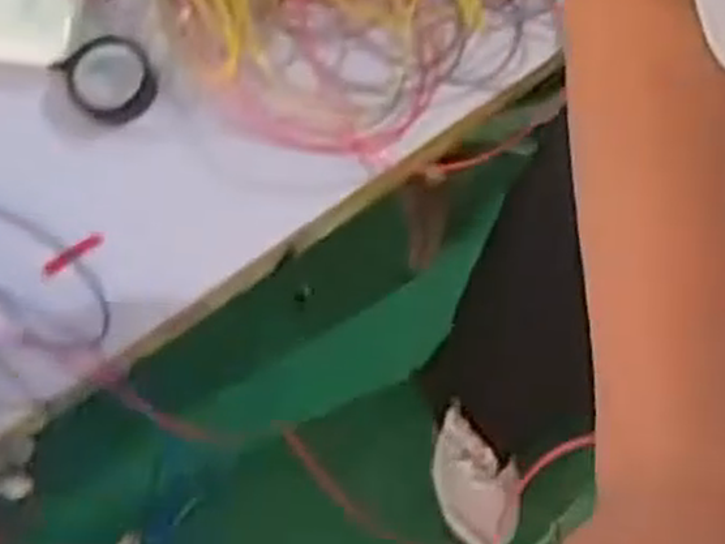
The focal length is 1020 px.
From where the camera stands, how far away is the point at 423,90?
66.0cm

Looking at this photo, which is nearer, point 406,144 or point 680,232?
point 680,232

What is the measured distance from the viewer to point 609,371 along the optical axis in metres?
0.37

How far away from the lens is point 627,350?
0.37 meters

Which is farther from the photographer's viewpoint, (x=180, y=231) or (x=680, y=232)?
(x=180, y=231)

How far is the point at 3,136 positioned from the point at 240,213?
159mm

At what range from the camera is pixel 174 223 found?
0.66 m

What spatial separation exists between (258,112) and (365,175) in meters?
0.08

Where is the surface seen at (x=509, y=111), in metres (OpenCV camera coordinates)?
(0.096, -0.106, 0.667)

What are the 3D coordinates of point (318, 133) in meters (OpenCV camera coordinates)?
(-0.028, -0.090, 0.658)

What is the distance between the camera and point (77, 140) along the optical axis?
648mm

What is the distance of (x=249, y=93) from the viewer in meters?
0.67

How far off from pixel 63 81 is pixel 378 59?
0.666ft

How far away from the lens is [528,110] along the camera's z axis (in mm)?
666

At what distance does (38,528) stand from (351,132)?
2.515ft

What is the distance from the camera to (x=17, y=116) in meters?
0.66

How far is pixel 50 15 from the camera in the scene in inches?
25.53

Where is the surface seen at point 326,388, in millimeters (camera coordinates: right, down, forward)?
(-46, 150, 1331)

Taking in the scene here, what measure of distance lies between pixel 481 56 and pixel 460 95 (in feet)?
0.10

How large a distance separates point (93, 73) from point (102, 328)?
0.539 feet

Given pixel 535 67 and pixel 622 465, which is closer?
pixel 622 465
